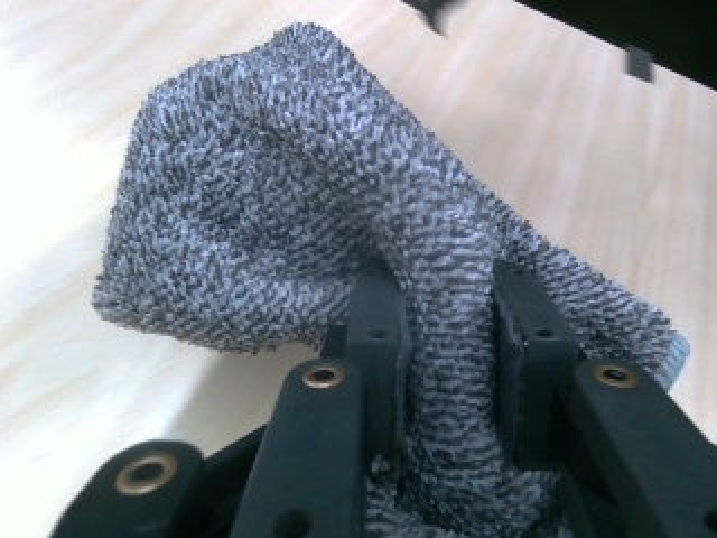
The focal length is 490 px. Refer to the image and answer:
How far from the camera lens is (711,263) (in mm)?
244

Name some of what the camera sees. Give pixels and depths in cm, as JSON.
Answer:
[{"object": "grey knitted cloth", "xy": [287, 223], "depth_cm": 9.6}]

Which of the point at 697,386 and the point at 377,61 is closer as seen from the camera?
the point at 697,386

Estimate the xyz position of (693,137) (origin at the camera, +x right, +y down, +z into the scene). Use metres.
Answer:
(0.230, -0.090, 0.316)

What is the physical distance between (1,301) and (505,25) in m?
0.355

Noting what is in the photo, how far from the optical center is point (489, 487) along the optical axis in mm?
78

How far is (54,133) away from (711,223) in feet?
1.108

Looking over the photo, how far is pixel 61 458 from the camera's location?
0.475 ft

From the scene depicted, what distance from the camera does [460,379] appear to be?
8.0 centimetres

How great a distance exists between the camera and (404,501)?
0.083 m

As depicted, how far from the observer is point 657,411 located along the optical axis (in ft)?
0.190

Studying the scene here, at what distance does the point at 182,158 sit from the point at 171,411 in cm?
9.5

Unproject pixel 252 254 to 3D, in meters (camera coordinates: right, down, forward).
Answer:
(-0.021, -0.003, 0.098)

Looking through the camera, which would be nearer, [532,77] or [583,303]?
[583,303]

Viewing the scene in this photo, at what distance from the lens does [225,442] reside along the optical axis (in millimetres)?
155

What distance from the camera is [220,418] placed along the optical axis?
6.24 inches

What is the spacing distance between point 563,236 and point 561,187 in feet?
0.121

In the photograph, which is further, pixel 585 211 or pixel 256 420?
pixel 585 211
